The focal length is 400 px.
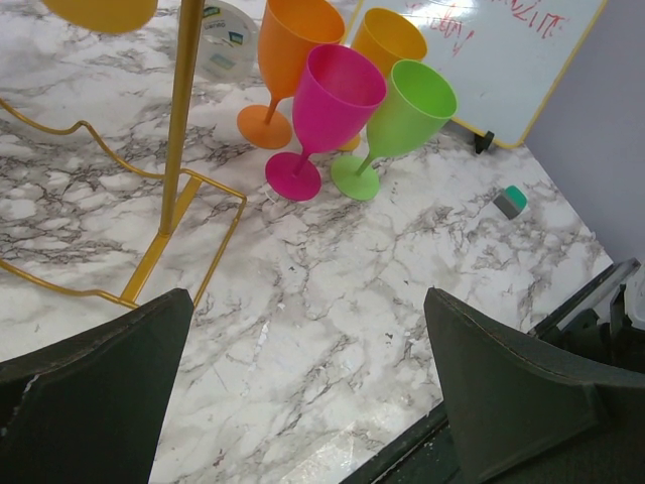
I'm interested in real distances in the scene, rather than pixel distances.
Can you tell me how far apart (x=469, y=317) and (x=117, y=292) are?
34.8 centimetres

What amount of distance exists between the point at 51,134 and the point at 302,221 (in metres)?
0.283

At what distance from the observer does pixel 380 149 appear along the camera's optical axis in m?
0.467

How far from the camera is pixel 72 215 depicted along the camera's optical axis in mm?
381

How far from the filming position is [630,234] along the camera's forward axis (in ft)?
2.383

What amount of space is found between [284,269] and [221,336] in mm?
103

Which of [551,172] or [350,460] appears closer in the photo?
[350,460]

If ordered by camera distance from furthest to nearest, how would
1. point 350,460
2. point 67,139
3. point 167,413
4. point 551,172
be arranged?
point 551,172 → point 67,139 → point 350,460 → point 167,413

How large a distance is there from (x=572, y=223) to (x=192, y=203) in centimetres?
67.1

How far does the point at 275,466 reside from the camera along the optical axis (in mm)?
354

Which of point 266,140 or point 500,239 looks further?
point 500,239

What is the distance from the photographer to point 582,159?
74.8cm

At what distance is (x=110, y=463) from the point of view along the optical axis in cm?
9.3

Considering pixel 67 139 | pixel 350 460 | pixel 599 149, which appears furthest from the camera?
pixel 599 149

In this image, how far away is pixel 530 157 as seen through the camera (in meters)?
0.769

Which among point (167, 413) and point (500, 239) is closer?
point (167, 413)

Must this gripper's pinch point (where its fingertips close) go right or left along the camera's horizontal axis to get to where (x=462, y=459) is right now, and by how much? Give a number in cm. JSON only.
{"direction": "right", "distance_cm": 4.6}

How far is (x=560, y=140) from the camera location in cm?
76.7

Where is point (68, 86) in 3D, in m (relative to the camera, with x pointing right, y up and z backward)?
(-0.291, 0.181, -0.441)

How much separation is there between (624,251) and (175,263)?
79.7cm

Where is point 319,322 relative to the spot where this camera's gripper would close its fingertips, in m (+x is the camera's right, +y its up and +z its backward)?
(0.000, -0.064, -0.286)

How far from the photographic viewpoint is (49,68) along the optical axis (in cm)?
44.2

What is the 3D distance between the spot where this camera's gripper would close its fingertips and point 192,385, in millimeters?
260

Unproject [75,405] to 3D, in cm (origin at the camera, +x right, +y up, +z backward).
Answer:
(-5.1, -3.2, -8.0)

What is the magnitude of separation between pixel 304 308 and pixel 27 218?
281mm

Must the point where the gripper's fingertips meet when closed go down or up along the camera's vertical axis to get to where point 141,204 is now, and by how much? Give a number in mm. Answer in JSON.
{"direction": "up", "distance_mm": 64}

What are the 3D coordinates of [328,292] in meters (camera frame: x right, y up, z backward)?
(0.003, -0.053, -0.455)
